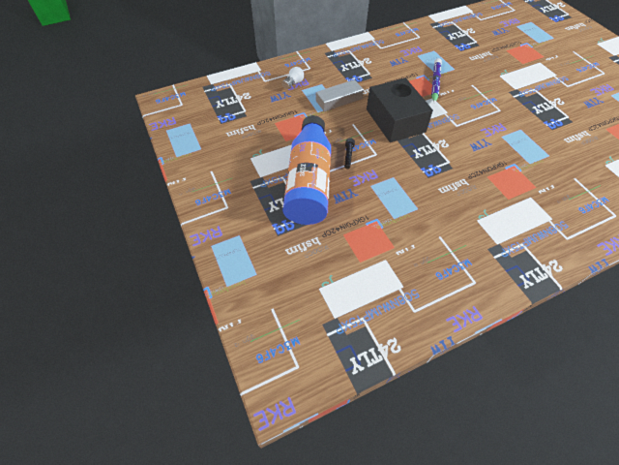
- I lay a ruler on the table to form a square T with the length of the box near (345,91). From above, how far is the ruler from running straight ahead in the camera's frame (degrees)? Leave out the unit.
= 27
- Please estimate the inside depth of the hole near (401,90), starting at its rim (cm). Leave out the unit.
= 0.8
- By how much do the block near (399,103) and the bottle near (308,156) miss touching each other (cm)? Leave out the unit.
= 7.9
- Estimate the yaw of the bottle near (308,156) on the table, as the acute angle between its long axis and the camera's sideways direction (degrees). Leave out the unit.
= 86
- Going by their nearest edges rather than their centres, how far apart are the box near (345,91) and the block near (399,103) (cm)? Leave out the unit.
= 2.2
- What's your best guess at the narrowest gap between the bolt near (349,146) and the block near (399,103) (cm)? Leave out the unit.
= 4.6
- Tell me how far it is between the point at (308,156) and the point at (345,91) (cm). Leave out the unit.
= 16.8
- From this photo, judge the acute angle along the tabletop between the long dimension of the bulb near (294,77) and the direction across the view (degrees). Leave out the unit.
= 57
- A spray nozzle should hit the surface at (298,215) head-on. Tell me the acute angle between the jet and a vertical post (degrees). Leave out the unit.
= 90
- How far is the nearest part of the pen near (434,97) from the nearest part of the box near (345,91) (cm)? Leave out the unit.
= 10.0
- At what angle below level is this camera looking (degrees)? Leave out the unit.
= 57
